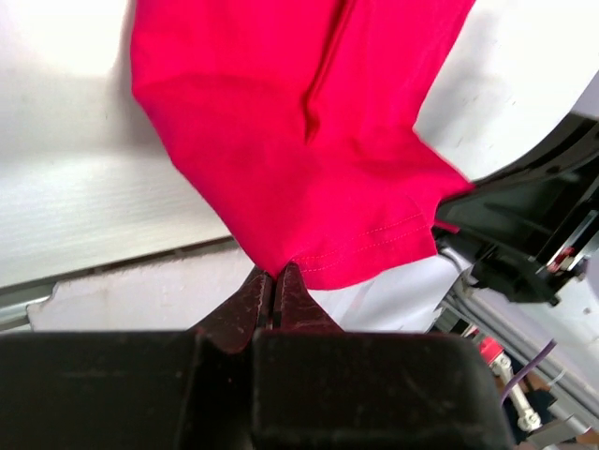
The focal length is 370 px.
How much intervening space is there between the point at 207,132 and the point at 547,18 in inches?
14.31

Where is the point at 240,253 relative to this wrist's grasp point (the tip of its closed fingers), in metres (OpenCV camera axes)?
(-0.033, 0.002, 0.124)

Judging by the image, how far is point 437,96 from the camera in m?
0.312

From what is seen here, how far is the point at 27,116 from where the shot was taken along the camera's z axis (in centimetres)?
14.3

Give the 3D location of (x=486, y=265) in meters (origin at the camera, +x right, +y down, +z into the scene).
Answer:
(0.236, 0.045, 0.444)

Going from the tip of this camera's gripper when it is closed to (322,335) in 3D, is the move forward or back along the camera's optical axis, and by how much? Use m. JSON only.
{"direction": "back", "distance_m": 0.115}

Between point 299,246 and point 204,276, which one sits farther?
point 204,276

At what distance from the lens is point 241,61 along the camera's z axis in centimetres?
17.7

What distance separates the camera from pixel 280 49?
0.606 ft

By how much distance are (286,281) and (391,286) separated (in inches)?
18.87

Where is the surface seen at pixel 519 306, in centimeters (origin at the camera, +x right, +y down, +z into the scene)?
(27.5, 9.3, 44.0)

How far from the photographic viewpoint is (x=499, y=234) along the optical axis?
0.914 ft

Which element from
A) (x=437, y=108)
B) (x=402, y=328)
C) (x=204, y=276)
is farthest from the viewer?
(x=402, y=328)

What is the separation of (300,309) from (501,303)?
0.812m

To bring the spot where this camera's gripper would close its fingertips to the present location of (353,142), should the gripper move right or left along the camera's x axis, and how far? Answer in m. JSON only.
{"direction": "right", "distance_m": 0.046}

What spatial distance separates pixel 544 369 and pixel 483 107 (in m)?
0.580

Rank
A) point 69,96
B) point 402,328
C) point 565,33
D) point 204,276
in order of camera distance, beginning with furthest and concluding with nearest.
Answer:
point 402,328 → point 565,33 → point 204,276 → point 69,96

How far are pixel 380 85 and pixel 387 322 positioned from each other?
0.524 metres

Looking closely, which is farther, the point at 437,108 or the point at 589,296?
the point at 589,296

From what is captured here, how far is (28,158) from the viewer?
153 mm

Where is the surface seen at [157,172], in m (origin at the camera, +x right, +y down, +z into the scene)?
(-0.071, -0.030, 0.194)

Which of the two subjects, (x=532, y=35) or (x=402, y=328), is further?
(x=402, y=328)

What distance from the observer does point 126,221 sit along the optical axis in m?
0.201

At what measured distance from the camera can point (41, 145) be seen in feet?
0.501

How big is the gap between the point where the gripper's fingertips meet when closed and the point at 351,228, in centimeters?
4.9

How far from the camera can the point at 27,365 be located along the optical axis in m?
0.033

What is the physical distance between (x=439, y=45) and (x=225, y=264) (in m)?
0.216
